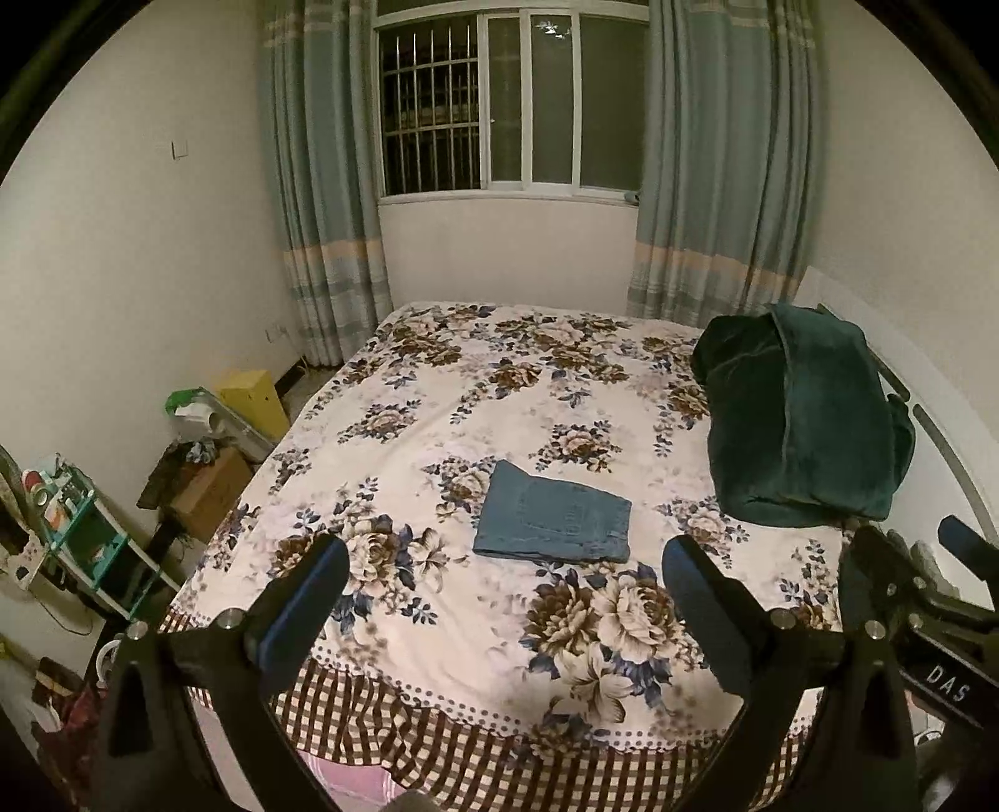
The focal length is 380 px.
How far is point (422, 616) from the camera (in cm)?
63.8
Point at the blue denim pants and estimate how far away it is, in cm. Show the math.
Position in the image: (553, 521)
Edges: (482, 504), (629, 546)
Apparent size = sqrt((629 - 482)^2 + (546 - 504)^2) = 153 px
Actual size: about 33.1 cm
Distance from the camera = focal length * actual size / apparent size = 380 * 33.1 / 153 = 82.2 cm
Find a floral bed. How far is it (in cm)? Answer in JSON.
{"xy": [474, 631], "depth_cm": 61.8}
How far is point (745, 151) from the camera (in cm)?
112.2
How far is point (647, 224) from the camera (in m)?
1.465
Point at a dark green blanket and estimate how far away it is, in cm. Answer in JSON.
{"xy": [805, 418], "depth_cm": 73.3}
